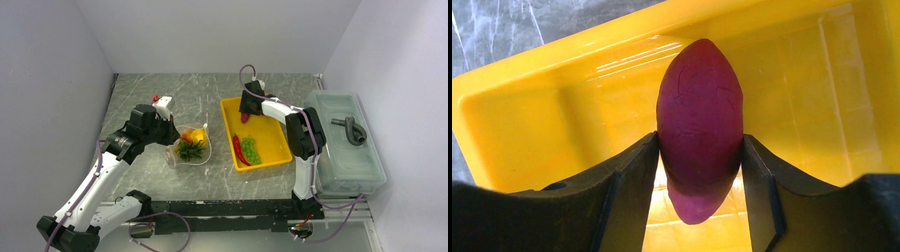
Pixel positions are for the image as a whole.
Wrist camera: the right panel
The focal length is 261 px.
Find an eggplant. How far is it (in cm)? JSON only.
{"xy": [700, 114], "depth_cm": 11.7}
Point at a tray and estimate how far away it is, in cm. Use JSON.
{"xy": [541, 66], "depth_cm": 11.8}
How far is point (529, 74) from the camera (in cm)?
12.0
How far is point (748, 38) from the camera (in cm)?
15.5
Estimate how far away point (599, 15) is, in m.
0.17
